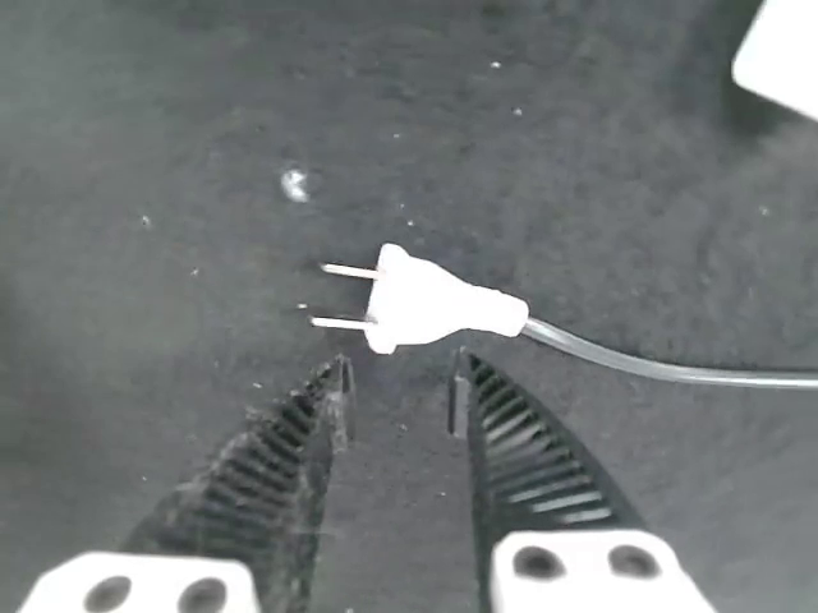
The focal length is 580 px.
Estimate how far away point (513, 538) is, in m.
0.077
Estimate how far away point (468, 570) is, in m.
0.208
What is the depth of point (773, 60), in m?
0.109
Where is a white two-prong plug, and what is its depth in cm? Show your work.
Location: (422, 303)
Opposite edges: (402, 344), (437, 264)
Size in the image = √((437 − 402)² + (344 − 264)²) = 87 px
Real size ≈ 2.2 cm
Distance from the camera = focal length × real size ÷ size in the image = 580 × 2.2 ÷ 87 = 14.7 cm
